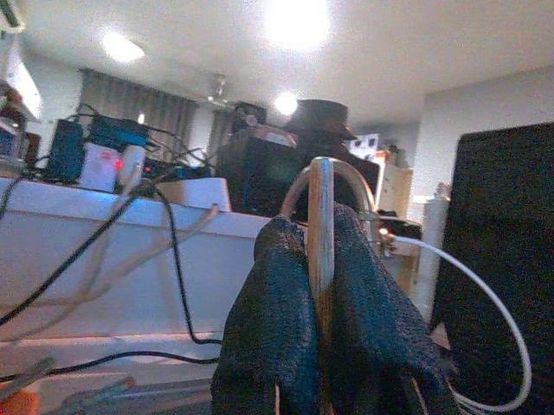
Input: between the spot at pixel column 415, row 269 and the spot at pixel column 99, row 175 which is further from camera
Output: spot at pixel column 415, row 269
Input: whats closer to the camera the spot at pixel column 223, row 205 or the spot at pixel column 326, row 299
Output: spot at pixel column 326, row 299
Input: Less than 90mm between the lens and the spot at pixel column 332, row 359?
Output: yes
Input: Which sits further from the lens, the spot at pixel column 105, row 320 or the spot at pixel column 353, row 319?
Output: spot at pixel column 105, row 320
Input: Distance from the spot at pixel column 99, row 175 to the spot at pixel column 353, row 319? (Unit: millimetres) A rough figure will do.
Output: 505
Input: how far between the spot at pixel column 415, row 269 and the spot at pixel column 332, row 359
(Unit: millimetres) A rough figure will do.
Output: 711
